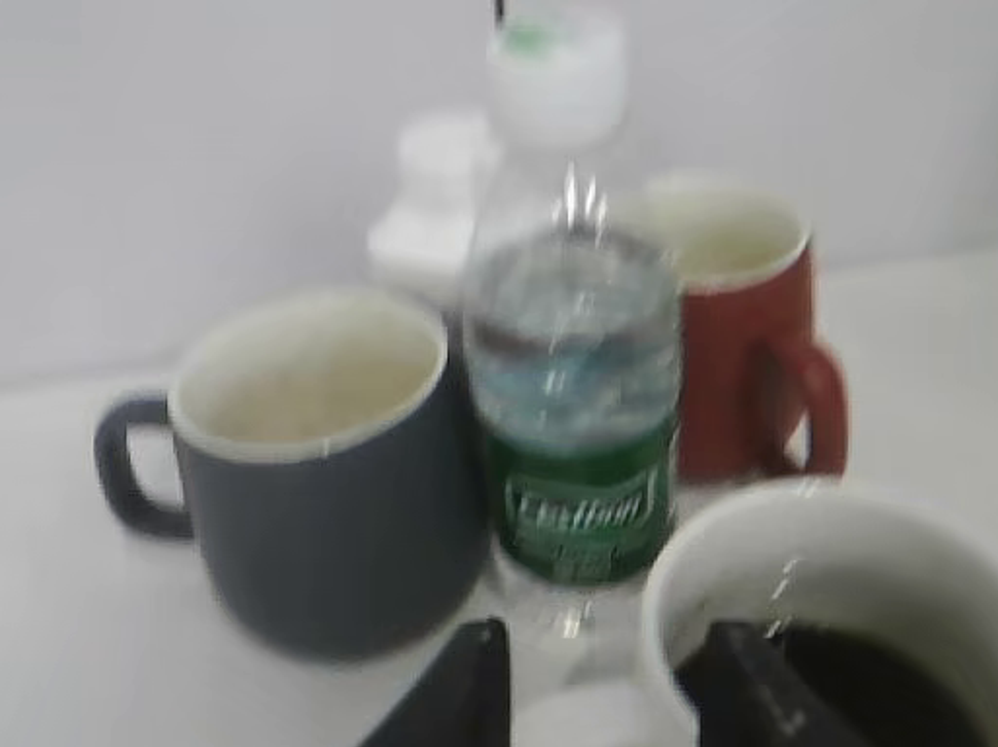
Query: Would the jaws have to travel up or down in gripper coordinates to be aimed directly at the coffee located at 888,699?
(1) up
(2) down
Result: (2)
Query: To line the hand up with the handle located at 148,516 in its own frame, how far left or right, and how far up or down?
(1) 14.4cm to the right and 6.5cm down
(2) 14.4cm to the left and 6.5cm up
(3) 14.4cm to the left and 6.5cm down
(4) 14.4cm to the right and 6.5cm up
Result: (3)
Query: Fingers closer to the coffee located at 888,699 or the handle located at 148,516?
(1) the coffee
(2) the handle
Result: (1)
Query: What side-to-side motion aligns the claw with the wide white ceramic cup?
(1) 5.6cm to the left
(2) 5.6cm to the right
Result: (2)
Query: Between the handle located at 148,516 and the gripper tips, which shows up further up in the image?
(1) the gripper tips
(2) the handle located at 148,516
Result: (2)
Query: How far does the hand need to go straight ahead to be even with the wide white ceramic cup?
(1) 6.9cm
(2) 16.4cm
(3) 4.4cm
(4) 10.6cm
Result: (4)
